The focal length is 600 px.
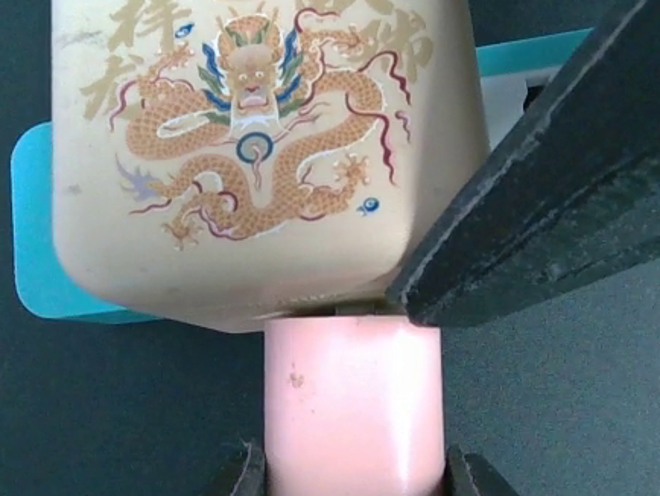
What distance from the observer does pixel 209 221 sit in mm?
68

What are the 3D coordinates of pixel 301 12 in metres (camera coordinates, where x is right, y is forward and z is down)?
(-0.003, 0.071, -0.027)

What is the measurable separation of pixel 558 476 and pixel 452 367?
37 mm

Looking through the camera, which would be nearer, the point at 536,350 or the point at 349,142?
the point at 349,142

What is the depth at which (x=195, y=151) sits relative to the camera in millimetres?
69

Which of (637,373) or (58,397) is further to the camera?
(58,397)

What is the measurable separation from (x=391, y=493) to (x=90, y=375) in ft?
0.407

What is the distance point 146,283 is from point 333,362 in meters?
0.026

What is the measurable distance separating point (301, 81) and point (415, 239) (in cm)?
2.2

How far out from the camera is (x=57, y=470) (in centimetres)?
17.3

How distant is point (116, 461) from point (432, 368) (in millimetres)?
121

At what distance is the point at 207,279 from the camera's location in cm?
6.9

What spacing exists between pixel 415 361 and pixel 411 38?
0.041m

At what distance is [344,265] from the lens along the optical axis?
66 millimetres

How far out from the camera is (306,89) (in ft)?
0.225

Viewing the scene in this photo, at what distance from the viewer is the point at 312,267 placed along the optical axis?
0.067m

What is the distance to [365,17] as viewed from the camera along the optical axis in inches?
2.72

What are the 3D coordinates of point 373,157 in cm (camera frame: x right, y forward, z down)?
(0.5, 6.6, -1.0)

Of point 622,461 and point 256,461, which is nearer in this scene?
point 256,461

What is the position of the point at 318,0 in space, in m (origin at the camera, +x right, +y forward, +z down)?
(-0.001, 0.071, -0.029)

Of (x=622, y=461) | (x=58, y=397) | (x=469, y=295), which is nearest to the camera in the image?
(x=469, y=295)

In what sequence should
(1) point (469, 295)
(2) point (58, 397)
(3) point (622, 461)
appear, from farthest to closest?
(2) point (58, 397), (3) point (622, 461), (1) point (469, 295)

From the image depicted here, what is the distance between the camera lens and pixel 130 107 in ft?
0.237
